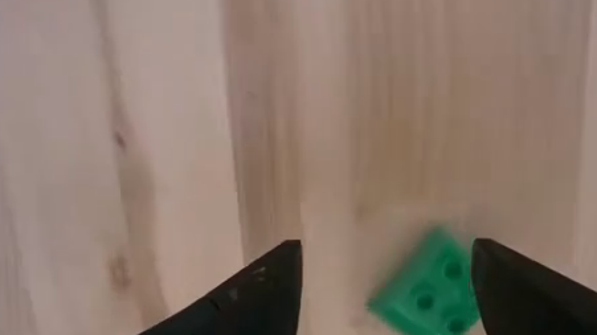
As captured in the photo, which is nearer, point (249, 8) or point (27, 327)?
point (249, 8)

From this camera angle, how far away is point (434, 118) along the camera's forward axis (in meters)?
0.172

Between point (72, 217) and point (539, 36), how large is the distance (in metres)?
0.206

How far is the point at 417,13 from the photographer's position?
167mm

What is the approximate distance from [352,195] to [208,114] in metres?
0.067

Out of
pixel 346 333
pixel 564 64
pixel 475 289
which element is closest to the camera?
pixel 475 289

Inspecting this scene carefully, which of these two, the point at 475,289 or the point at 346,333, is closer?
the point at 475,289

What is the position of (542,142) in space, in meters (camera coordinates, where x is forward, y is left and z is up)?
(0.170, -0.102, 0.011)

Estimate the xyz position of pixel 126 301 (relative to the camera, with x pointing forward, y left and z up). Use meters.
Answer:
(0.194, 0.075, -0.059)

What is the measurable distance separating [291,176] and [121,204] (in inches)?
2.86

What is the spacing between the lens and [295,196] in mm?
181

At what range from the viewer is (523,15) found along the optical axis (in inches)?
6.42

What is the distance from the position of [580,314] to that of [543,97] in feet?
0.430

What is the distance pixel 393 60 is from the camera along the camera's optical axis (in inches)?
6.68

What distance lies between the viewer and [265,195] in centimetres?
18.2

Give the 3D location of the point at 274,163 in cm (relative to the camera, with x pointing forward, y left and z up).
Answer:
(18.0, 0.9, 0.1)

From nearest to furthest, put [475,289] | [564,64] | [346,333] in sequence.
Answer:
[475,289] → [564,64] → [346,333]

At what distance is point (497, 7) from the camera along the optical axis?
0.164 metres

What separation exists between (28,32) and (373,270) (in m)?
0.168

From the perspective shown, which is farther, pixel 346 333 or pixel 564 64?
pixel 346 333

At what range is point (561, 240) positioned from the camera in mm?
175

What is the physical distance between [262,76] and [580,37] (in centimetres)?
12.8

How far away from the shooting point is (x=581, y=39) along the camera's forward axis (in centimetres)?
16.3
